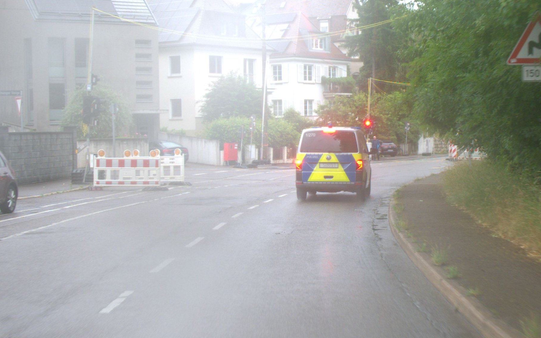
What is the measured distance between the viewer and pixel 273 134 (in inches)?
2391

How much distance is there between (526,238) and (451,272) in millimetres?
3912

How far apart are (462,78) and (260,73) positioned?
56561 mm

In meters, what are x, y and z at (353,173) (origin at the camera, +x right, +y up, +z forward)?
(2.12, -0.12, 26.35)

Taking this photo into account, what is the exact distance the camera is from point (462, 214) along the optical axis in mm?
20482

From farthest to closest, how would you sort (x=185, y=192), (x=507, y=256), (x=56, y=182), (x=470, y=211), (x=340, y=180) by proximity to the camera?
(x=56, y=182) → (x=185, y=192) → (x=340, y=180) → (x=470, y=211) → (x=507, y=256)

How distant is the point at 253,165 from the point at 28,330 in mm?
46508

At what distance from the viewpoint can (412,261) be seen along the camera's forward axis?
46.0 feet

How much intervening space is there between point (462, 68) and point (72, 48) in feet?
144

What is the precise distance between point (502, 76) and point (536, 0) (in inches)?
192

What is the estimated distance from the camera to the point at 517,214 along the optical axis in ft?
53.2

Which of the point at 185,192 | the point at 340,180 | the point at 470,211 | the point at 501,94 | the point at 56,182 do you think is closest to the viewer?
the point at 501,94

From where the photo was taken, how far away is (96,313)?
929cm

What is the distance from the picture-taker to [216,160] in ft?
189

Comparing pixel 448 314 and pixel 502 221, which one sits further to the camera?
pixel 502 221

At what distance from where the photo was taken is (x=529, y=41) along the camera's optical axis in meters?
14.1

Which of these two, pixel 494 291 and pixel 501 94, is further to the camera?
pixel 501 94

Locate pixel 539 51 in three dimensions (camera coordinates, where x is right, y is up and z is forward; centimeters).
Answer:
(368, 160, 1408)

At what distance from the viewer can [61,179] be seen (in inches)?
1419

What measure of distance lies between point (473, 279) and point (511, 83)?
266 inches

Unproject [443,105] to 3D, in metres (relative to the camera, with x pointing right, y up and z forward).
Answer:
(2.97, 1.08, 17.65)

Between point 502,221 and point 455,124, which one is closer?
point 502,221

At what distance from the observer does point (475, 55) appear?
1651cm
